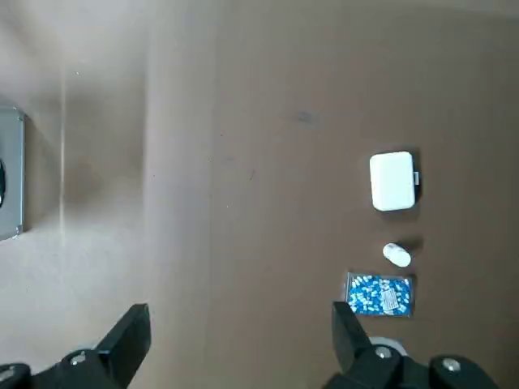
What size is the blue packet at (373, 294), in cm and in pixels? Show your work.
Physical span ≈ 13.9 cm
Opposite edges: (344, 292), (412, 297)
Apparent span = √((412 - 344)² + (297 - 292)²) = 68 px
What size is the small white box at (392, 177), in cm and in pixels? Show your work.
Physical span ≈ 10.8 cm
Opposite edges: (390, 152), (395, 209)
Apparent span = √((395 - 390)² + (209 - 152)²) = 57 px
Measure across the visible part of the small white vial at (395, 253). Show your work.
Physical span ≈ 5.9 cm
Opposite edges: (384, 246), (410, 263)
Apparent span = √((410 - 384)² + (263 - 246)²) = 31 px
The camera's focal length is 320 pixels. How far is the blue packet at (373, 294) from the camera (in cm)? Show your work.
Depth = focal length · physical span / apparent span = 320 · 13.9 / 68 = 65.4 cm
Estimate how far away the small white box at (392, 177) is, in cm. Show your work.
Depth = focal length · physical span / apparent span = 320 · 10.8 / 57 = 60.6 cm
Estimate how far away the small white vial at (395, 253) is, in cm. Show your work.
Depth = focal length · physical span / apparent span = 320 · 5.9 / 31 = 60.9 cm
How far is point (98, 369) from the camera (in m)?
0.090
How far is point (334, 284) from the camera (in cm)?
64.1
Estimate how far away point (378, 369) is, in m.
0.088
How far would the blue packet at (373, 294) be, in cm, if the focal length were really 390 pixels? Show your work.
Depth = focal length · physical span / apparent span = 390 · 13.9 / 68 = 79.7 cm
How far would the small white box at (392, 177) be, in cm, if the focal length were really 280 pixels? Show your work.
Depth = focal length · physical span / apparent span = 280 · 10.8 / 57 = 53.1 cm
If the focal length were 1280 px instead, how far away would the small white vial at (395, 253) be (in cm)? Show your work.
Depth = focal length · physical span / apparent span = 1280 · 5.9 / 31 = 243.6 cm
